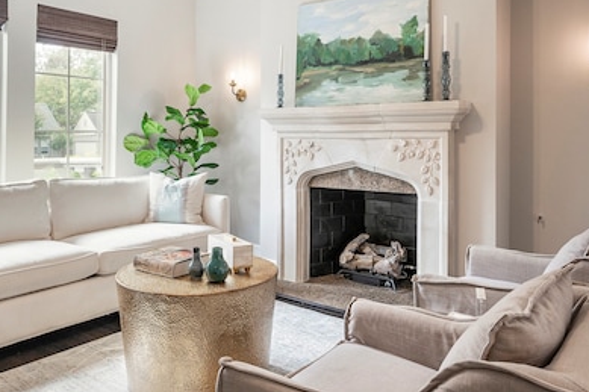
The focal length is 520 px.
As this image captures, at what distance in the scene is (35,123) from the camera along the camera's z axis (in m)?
4.17

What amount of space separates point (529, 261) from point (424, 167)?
3.82 feet

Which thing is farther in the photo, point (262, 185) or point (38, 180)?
point (262, 185)

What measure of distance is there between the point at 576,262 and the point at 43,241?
3.11 meters

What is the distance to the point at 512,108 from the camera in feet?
12.1

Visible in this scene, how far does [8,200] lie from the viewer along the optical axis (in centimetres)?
342

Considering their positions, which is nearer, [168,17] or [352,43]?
[352,43]

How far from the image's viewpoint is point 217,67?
529 centimetres

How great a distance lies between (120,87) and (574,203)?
3.85 metres

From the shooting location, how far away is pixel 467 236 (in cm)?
361

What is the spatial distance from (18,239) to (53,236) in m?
0.27

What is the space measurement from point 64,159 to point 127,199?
30.7 inches

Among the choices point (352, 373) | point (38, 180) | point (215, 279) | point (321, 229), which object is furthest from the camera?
point (321, 229)

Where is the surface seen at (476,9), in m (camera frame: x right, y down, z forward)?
(1.20, -1.24, 3.46)

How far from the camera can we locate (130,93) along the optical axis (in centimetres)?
485

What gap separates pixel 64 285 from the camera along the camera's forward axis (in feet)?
10.2

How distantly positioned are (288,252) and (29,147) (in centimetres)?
227

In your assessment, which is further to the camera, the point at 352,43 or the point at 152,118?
the point at 152,118

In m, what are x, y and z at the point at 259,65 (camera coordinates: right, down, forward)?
(-0.34, -1.27, 4.99)

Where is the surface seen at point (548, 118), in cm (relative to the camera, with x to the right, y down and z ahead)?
(171, -52, 357)

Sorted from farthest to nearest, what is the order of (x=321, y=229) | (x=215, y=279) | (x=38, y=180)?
(x=321, y=229)
(x=38, y=180)
(x=215, y=279)

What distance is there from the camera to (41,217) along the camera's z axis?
3564 mm

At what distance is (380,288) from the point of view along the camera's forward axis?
4.20 m
